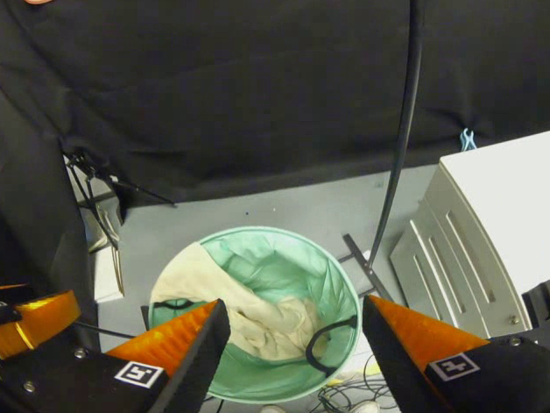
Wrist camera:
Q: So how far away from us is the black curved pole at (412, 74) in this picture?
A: 33.0 cm.
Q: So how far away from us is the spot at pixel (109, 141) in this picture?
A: 91.3 cm.
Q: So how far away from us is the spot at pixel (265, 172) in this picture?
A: 114.6 cm.
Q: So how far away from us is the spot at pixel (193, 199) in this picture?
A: 129.8 cm.
